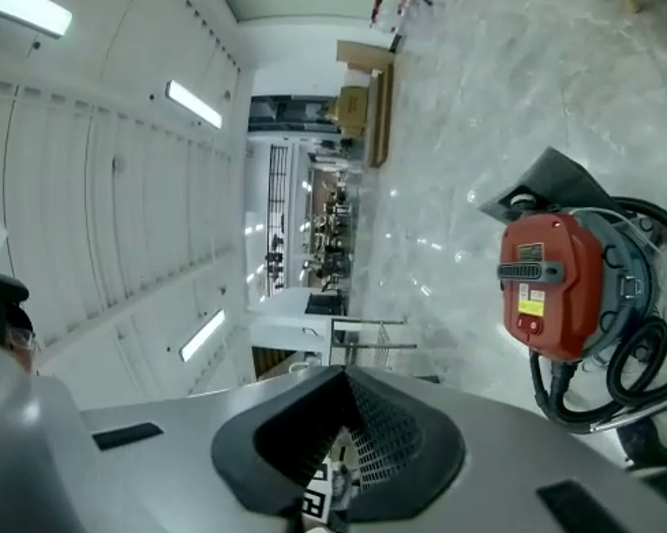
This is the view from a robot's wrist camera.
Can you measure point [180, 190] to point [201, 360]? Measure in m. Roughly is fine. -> 2.7 metres
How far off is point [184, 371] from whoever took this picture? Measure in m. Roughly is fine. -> 2.7 metres
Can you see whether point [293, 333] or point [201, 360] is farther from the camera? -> point [293, 333]
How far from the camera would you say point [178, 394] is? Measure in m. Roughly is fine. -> 2.4 metres
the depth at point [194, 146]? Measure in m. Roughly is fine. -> 2.3 metres
